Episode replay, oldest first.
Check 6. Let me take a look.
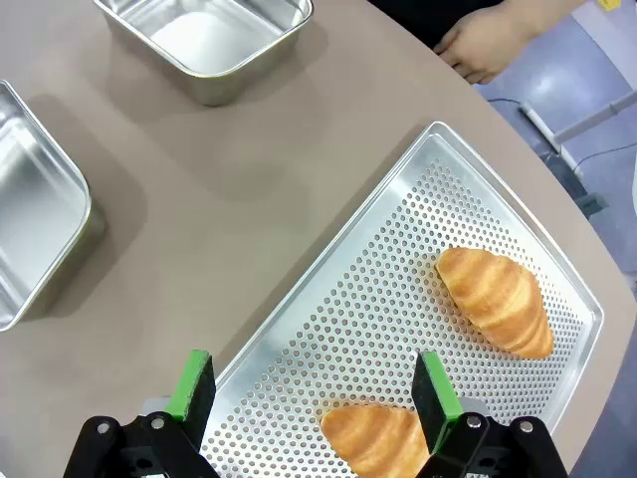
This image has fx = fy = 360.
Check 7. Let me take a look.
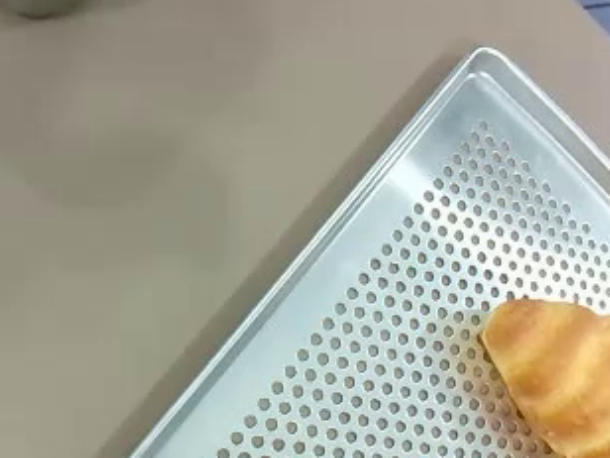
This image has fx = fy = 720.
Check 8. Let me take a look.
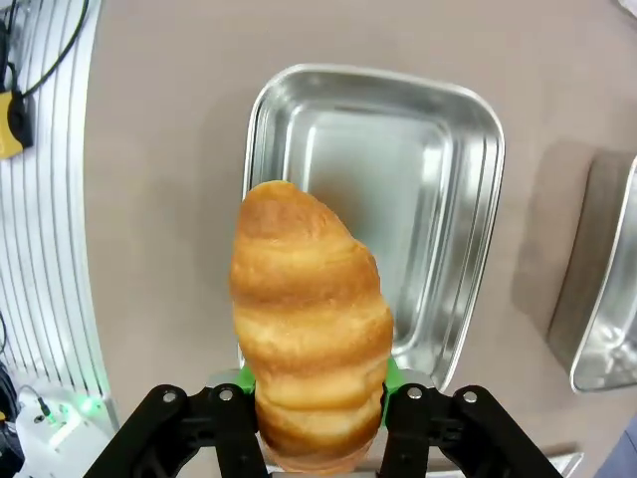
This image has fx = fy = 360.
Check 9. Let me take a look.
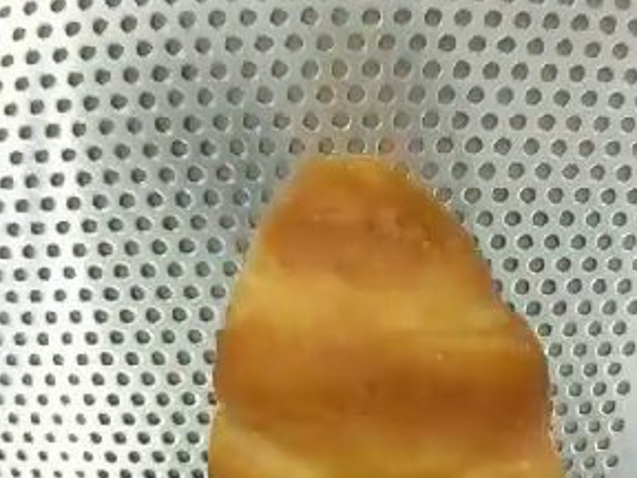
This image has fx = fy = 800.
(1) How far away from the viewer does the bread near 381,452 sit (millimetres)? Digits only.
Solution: 89
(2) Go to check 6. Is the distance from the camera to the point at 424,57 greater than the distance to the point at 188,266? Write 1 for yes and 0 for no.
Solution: 1
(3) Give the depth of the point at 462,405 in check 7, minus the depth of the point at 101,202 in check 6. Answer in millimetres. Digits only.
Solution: 40
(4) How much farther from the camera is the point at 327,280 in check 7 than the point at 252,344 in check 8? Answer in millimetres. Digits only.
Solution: 181
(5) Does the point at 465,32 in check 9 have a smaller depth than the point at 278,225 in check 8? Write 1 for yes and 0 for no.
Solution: 0
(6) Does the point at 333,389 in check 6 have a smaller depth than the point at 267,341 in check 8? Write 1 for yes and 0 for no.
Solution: 0
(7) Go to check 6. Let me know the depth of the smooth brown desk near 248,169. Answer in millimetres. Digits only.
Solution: 271
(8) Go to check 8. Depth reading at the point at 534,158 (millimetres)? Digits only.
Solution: 214
